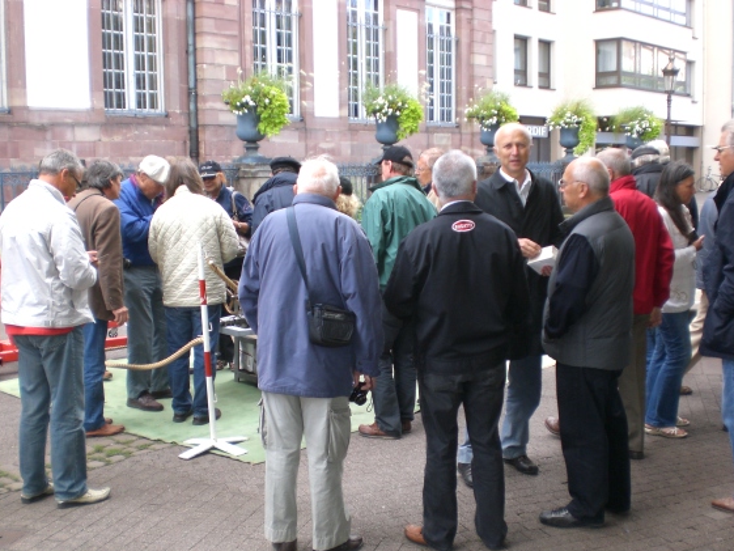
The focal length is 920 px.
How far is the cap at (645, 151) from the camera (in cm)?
640.6
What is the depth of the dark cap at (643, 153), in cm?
640.6
